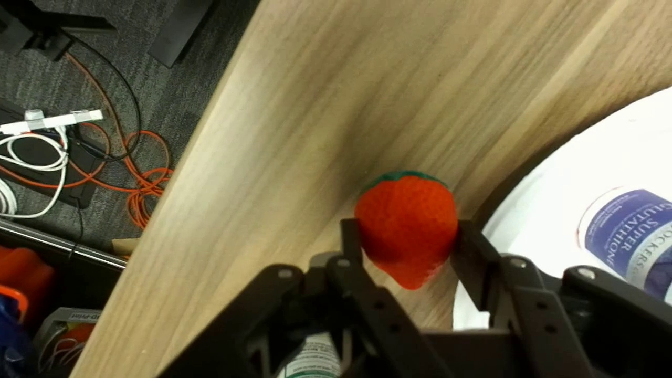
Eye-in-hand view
I'm wondering how far the surface at (354, 297) is from the red-orange strawberry at pixel (410, 225). A rough figure will do. Answer in a sentence.
Answer: The real-world distance between the red-orange strawberry at pixel (410, 225) and the surface at (354, 297) is approximately 0.05 metres.
the depth at the red-orange strawberry at pixel (410, 225)? A rough figure will do. Answer in a sentence.
Answer: The camera depth at the red-orange strawberry at pixel (410, 225) is 0.15 metres.
What distance is the surface at (397, 264) from the camera at? A rough figure will do. Answer in a sentence.
Answer: The surface at (397, 264) sits 0.15 metres from the camera.
